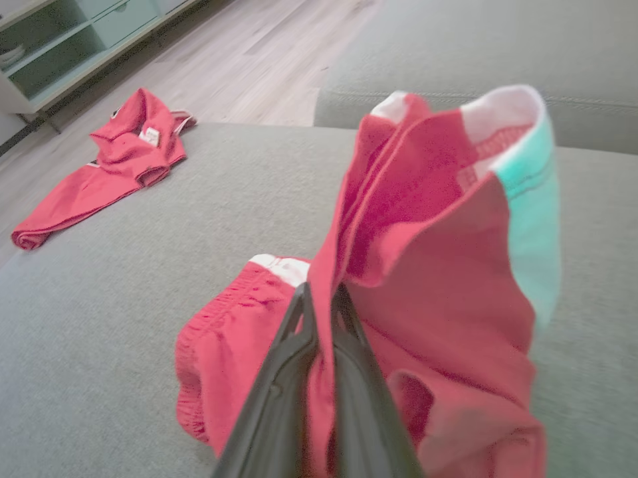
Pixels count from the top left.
Question: Depth-wise, the spot at (599, 79) or the spot at (94, 55): which comes first?
Answer: the spot at (599, 79)

Question: Would you say the spot at (247, 177) is behind the spot at (525, 52), depth-wise, from the camera's view?
Answer: nope

Question: Determine whether the spot at (119, 44) is positioned farther from the camera than the spot at (38, 228).
Answer: yep

Question: From this vantage point, how far off is the spot at (234, 148), in cm?
Answer: 42.9 cm

Question: How much is the distance from the spot at (38, 228) to the spot at (599, 79), in cm?
Answer: 69.7 cm

